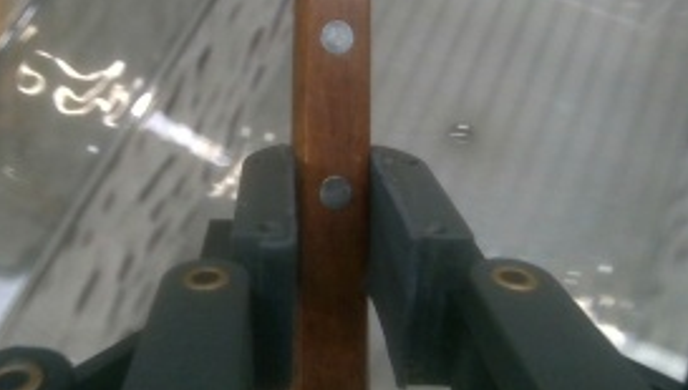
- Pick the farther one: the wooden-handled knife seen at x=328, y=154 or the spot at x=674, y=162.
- the spot at x=674, y=162
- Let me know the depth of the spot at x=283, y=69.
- 214 millimetres
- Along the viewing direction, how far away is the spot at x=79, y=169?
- 189 millimetres
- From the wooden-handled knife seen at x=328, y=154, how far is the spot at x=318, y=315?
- 25 millimetres
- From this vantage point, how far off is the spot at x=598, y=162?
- 209 millimetres
